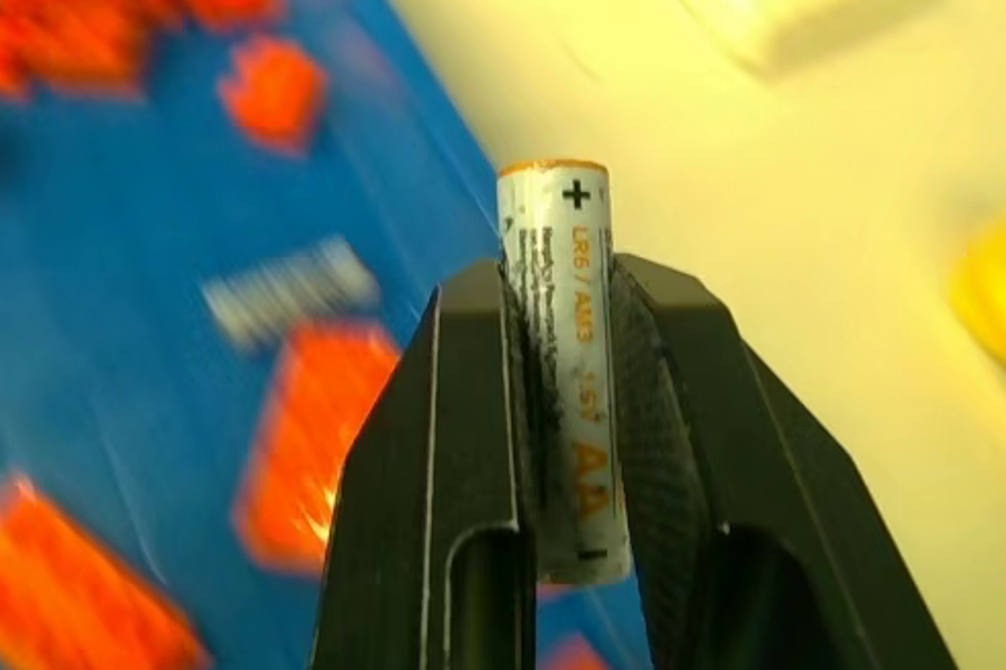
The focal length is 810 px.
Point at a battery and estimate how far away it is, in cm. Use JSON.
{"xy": [555, 203], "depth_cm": 9.3}
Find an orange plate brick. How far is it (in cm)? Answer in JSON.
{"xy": [82, 632], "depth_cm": 18.8}
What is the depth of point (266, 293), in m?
0.243
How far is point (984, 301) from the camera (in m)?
0.271
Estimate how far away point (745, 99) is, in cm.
33.4
